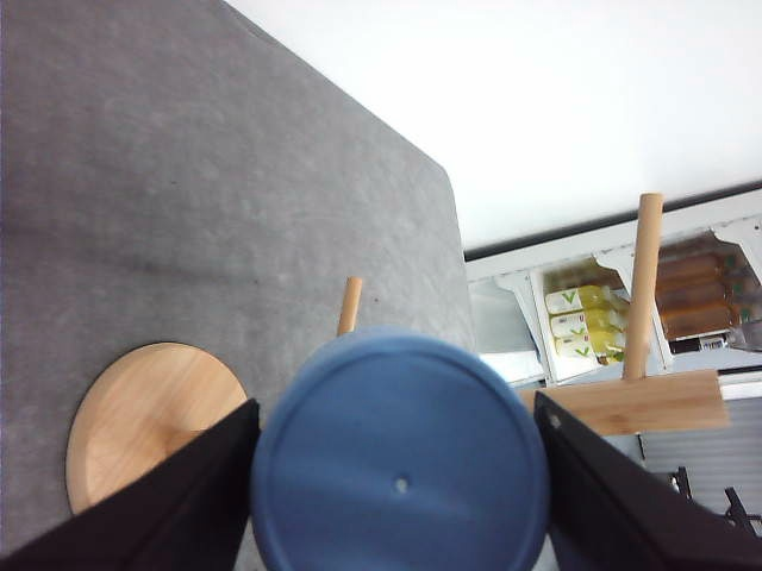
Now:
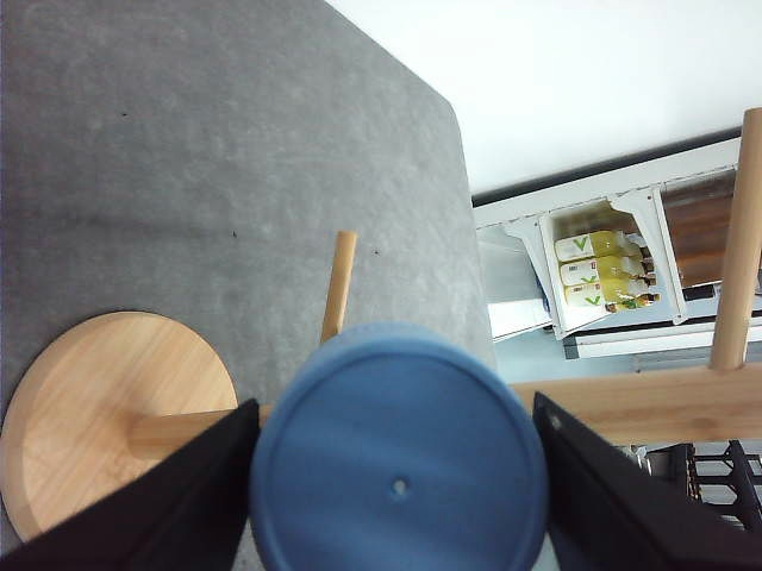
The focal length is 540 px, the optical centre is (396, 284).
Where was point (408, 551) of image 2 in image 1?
moved
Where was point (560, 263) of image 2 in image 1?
[550, 315]
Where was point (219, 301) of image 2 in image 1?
[241, 338]
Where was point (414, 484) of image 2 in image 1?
moved
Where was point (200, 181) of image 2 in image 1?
[230, 237]
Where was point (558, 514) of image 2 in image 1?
on the gripper
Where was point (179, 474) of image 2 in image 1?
on the gripper
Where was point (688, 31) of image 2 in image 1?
[657, 110]
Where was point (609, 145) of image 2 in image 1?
[593, 207]
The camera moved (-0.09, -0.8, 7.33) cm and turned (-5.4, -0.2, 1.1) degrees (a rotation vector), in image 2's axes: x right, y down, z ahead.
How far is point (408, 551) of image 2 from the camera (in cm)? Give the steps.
Same point in image 1: it moved, so can't triangulate
Estimated depth ≈ 10.0 cm
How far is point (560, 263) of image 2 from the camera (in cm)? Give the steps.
Same point in image 1: (550, 315)
Lens distortion: small
Corrected for the turn = (550, 315) rotated by (5.4, 0.2, -1.1) degrees = (552, 261)
Parallax in x = 552 - 560 = -8 px, too small to triangulate
Estimated depth ≈ 171.6 cm
